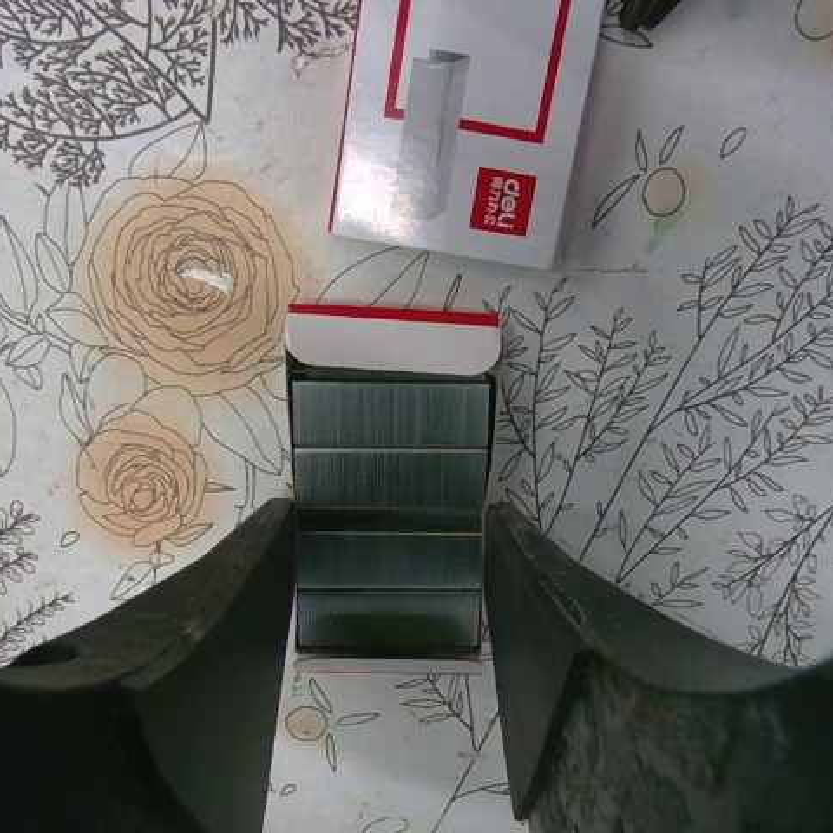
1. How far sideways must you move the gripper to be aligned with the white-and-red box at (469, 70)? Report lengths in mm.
right 13 mm
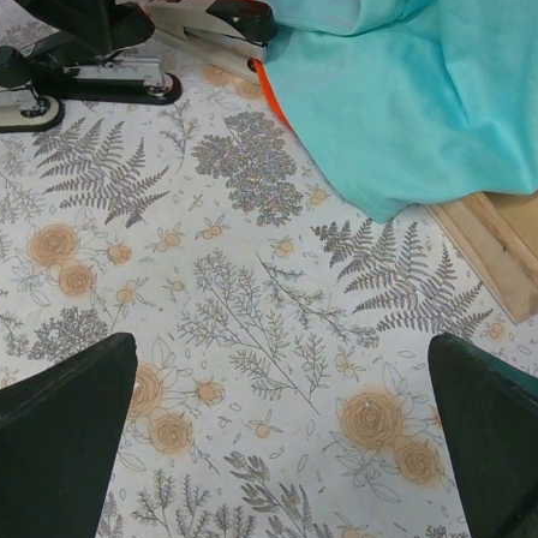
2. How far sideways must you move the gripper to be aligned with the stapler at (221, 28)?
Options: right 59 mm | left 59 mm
left 59 mm
